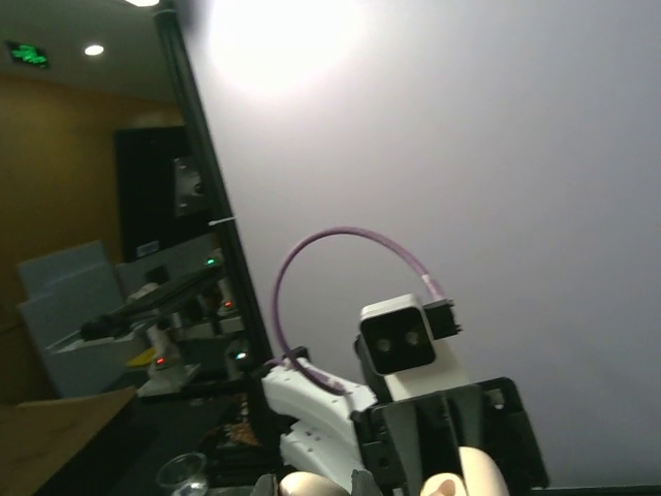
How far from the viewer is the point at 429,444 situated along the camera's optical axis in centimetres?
25.8

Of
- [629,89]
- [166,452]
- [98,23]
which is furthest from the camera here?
[98,23]

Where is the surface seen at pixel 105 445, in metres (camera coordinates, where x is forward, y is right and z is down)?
(1.149, -0.599, 0.527)

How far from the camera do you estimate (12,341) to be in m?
2.326

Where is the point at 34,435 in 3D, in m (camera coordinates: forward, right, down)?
(1.277, -0.887, 0.563)

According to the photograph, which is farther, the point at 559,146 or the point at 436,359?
the point at 559,146

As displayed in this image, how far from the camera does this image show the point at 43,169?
2.736 meters

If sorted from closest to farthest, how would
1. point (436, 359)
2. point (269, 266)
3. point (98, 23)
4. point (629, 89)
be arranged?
point (436, 359) < point (629, 89) < point (269, 266) < point (98, 23)

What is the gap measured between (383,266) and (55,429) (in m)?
1.185

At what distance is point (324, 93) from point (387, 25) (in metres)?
0.130

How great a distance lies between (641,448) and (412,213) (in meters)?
0.509

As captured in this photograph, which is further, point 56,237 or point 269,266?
point 56,237

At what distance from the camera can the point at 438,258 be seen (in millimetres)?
710

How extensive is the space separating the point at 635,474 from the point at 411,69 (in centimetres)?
71.8

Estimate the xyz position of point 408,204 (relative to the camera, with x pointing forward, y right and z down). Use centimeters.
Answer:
(70.1, 12.0, -6.8)

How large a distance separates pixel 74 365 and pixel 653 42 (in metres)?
2.578

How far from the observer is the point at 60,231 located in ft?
9.002

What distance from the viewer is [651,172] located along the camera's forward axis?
2.057ft

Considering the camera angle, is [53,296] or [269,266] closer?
[269,266]

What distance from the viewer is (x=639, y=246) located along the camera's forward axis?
65.0cm

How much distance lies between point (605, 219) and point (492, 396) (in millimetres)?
495

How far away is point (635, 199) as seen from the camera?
638 mm

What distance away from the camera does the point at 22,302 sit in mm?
2426
